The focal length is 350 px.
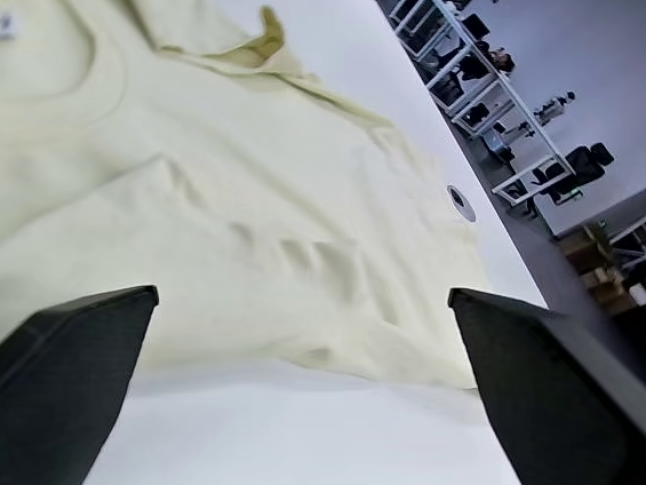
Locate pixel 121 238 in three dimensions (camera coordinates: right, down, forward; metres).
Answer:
(-0.082, -0.002, 0.139)

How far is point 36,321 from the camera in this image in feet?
0.198

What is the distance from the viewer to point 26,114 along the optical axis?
0.144 m

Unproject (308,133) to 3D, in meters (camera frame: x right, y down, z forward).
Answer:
(-0.013, -0.094, 0.312)

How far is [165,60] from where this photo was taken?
0.777 feet

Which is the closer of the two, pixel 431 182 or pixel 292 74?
pixel 292 74

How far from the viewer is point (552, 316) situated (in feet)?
0.224

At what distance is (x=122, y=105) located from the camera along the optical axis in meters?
0.189

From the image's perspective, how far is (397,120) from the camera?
51.0 centimetres

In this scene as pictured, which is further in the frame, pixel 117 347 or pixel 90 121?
pixel 90 121

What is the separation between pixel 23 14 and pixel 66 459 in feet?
0.722

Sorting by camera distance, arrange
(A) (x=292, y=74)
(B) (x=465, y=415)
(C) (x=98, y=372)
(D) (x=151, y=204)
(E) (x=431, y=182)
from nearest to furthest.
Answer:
1. (C) (x=98, y=372)
2. (D) (x=151, y=204)
3. (B) (x=465, y=415)
4. (A) (x=292, y=74)
5. (E) (x=431, y=182)

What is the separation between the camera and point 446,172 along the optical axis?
1.723ft

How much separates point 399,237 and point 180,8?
9.97 inches

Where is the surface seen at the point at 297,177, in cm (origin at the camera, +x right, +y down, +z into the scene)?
(-1.9, -4.8, 26.2)

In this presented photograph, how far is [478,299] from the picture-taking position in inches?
3.53

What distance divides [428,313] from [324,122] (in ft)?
0.662

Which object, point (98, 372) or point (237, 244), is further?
point (237, 244)

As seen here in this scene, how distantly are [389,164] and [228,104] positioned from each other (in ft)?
0.645

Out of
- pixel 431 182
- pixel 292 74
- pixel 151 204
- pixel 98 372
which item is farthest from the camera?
pixel 431 182

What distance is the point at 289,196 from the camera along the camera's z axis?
0.242 m

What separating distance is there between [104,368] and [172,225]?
9.3 cm

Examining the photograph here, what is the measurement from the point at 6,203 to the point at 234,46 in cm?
23.8
